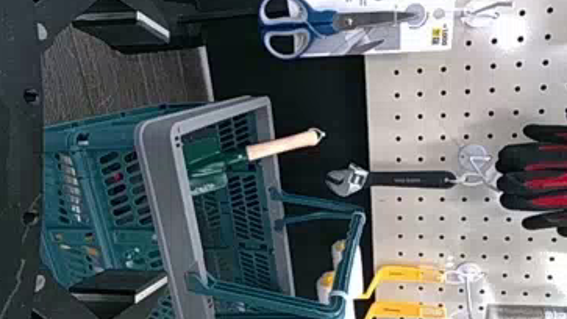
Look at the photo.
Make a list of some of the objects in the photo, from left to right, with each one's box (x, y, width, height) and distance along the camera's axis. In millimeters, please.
green garden trowel: [184, 128, 141, 67]; 388 mm
yellow paint roller: [331, 241, 114, 59]; 499 mm
metal pegboard hook: [450, 144, 48, 48]; 442 mm

